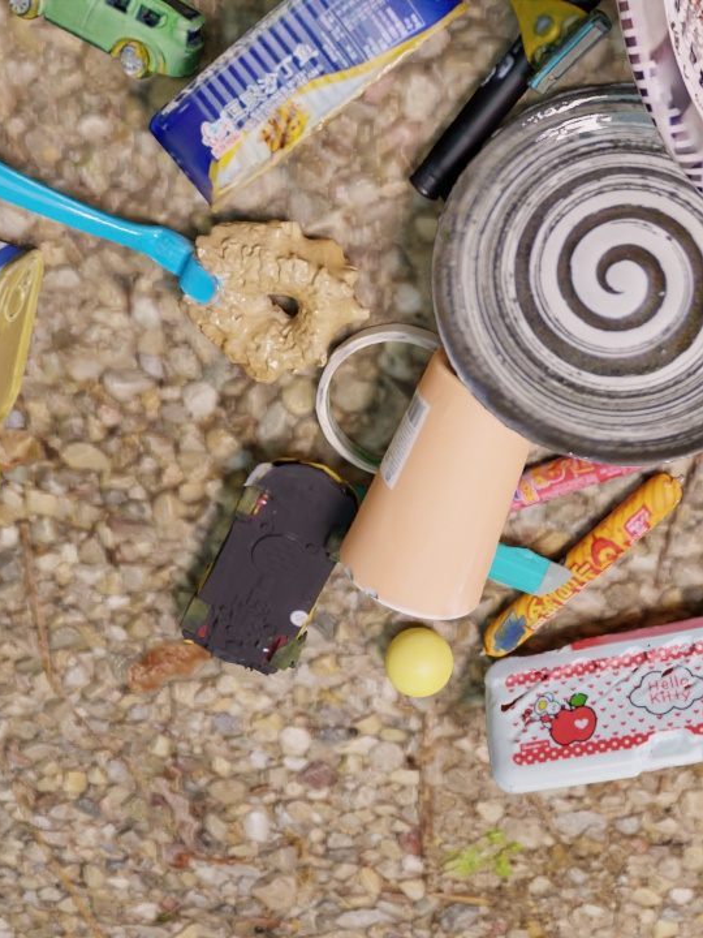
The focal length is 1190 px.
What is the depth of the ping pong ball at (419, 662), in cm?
70.1
